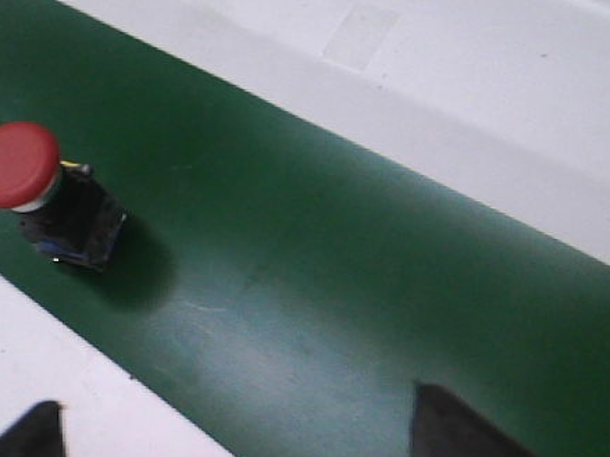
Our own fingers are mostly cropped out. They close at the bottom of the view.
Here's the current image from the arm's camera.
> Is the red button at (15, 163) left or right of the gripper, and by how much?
It's 0.086 metres to the left.
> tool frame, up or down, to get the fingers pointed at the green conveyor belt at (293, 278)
To aim directly at the green conveyor belt at (293, 278), the end effector must shift, in its own frame, down.
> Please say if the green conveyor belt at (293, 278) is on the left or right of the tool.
Right, I think.
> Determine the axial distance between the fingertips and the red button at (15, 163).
Approx. 0.158 metres.
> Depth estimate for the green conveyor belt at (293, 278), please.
The camera is 0.303 metres from the green conveyor belt at (293, 278).
